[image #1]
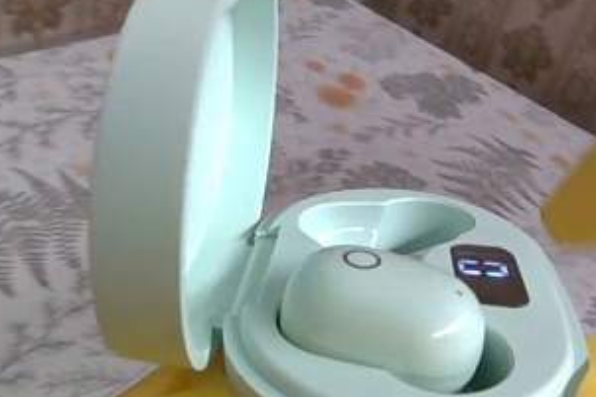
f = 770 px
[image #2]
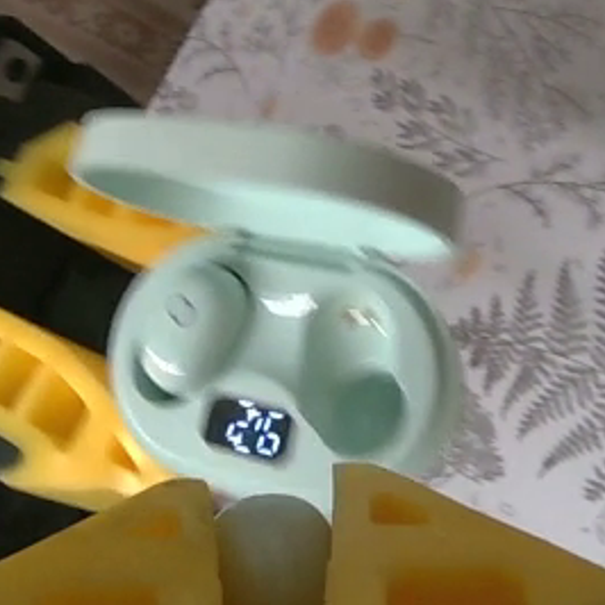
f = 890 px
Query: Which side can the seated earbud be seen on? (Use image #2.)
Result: Left.
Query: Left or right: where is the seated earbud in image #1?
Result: Right.
